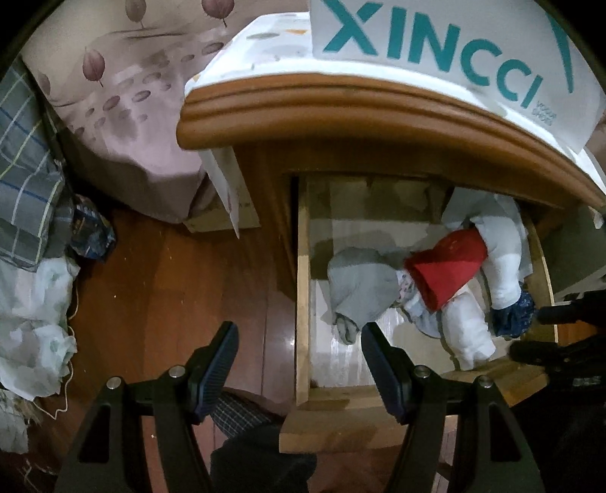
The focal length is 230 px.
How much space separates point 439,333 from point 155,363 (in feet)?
2.04

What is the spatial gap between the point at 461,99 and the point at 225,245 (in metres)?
0.59

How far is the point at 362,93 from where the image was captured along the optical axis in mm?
85

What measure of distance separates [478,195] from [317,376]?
1.047 ft

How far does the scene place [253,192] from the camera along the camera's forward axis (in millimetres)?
192

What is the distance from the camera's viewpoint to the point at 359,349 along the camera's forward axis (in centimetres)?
24.8

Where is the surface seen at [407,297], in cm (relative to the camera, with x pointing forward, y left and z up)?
(24.3, -12.3, -4.1)

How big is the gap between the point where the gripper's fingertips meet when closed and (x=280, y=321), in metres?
0.39

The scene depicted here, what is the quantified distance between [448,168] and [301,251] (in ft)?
0.49

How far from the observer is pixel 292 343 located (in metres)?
0.49

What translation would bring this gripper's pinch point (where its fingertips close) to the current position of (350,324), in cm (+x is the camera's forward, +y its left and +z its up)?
(10.4, -5.3, -3.1)

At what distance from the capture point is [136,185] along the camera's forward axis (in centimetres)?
46.4

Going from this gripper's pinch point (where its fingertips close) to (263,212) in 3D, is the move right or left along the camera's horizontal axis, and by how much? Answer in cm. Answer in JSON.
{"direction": "left", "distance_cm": 3.4}

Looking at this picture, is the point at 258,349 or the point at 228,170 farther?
the point at 258,349

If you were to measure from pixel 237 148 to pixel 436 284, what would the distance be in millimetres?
230

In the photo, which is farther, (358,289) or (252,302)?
(252,302)

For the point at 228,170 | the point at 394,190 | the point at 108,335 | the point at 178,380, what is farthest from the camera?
the point at 108,335

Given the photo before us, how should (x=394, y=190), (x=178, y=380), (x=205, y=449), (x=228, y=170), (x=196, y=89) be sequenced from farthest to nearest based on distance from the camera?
(x=205, y=449)
(x=394, y=190)
(x=228, y=170)
(x=196, y=89)
(x=178, y=380)

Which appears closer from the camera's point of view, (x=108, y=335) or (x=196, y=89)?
(x=196, y=89)

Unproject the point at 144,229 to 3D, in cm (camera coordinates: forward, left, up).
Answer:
(64.5, 51.1, 10.5)

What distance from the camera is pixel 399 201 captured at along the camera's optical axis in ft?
1.03

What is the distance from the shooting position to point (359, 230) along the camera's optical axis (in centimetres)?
30.2

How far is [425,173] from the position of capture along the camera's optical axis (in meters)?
0.15

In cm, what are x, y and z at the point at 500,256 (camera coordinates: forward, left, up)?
(20.8, -24.6, 0.6)

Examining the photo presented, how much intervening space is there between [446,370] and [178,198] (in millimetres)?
560

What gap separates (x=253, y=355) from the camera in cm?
48.3

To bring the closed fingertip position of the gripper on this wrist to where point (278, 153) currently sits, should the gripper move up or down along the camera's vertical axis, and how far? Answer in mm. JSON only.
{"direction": "up", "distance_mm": 107}
